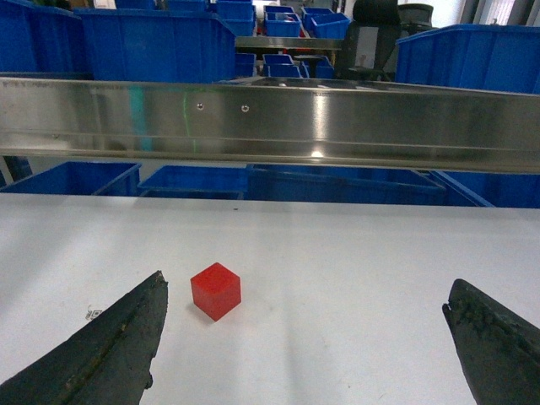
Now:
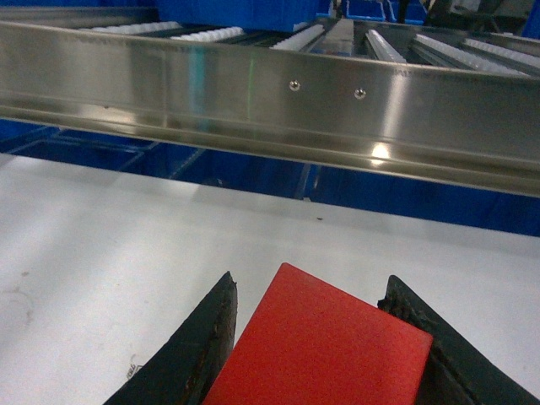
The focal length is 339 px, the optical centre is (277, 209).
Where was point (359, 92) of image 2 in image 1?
[244, 107]
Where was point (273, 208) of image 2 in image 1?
[199, 206]
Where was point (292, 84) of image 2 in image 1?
[198, 106]
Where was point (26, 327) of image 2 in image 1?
out of view
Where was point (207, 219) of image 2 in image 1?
[146, 218]
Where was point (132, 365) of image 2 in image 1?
[89, 311]
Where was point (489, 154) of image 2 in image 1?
[337, 141]
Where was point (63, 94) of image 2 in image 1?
[19, 129]
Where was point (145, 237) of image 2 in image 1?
[94, 234]
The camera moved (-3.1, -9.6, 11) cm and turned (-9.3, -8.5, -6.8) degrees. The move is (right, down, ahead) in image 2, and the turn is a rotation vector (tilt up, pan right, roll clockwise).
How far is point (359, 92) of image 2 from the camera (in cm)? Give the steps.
Same point in image 1: (244, 107)
Lens distortion: small
With the camera's turn undone = (244, 107) rotated by (9.3, 8.5, 6.8) degrees = (310, 43)
Disparity in x = 310 − 359 = -49 px
Pixels from centre = 310 − 277 = 33 px
Depth = (focal length × move right − pixels from centre × move ahead) ÷ disparity = (339 × (-3.1) − 33 × 11) ÷ (-49) = (-1050.9 − 363) ÷ (-49) = -1413.9 ÷ (-49) = 28.9 cm
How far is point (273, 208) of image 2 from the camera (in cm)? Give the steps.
Same point in image 1: (199, 206)
Lens distortion: small
With the camera's turn undone = (199, 206) rotated by (9.3, 8.5, 6.8) degrees = (254, 145)
Disparity in y = 145 − 208 = -63 px
Pixels from centre = 145 − 209 = -64 px
Depth = (focal length × move down − pixels from centre × move ahead) ÷ disparity = (339 × (-9.6) − (-64) × 11) ÷ (-63) = (-3254.4 − (-704)) ÷ (-63) = -2550.4 ÷ (-63) = 40.5 cm
